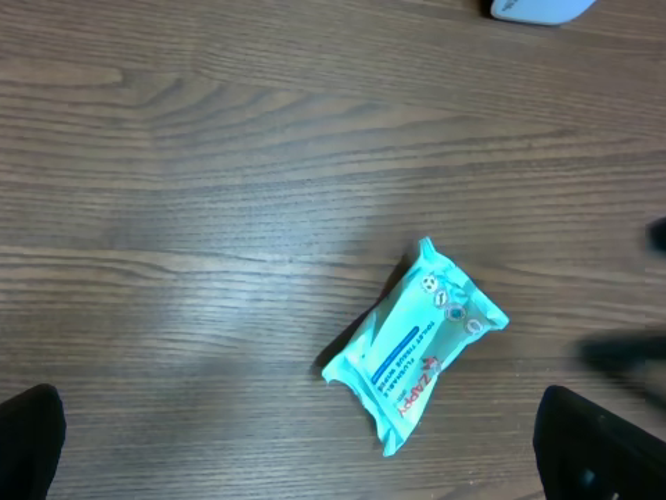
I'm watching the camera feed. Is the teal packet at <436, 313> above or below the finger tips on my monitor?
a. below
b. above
b. above
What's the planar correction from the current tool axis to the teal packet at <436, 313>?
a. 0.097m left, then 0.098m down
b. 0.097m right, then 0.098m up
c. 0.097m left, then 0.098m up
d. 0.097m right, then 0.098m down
d. 0.097m right, then 0.098m down
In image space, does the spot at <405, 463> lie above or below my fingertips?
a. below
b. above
a. below
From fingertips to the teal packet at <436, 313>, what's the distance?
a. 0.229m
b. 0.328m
a. 0.229m
